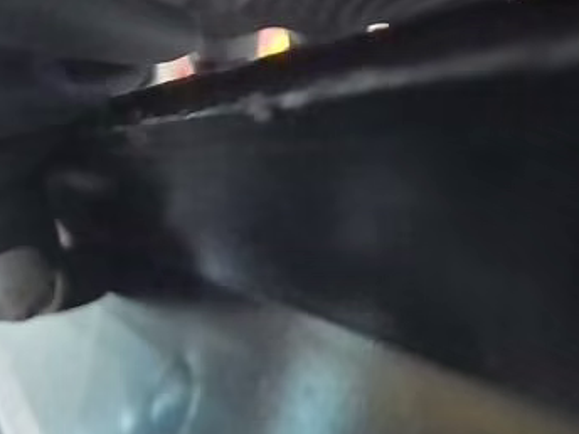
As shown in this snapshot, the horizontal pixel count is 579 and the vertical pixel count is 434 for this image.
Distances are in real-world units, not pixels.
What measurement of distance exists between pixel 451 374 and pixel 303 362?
0.018 metres

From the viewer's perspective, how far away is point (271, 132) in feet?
0.169

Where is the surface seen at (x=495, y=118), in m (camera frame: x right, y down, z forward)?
(0.016, -0.008, 0.041)

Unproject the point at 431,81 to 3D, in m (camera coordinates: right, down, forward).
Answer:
(0.011, -0.011, 0.042)

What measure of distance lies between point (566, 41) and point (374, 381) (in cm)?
3.7

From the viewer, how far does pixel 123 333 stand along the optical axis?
0.082m

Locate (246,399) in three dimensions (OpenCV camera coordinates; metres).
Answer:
(-0.006, 0.024, 0.065)

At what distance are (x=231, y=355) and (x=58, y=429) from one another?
35 mm

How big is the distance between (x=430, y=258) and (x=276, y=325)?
0.025 meters

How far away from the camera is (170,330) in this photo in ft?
0.254

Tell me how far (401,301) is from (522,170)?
0.019m

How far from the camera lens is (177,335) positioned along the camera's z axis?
76mm

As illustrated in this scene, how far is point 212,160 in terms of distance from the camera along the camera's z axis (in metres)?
0.059

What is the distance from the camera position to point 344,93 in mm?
46

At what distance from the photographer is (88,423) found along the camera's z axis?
0.077m

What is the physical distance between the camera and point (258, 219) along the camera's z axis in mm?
61

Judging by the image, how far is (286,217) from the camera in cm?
5.9
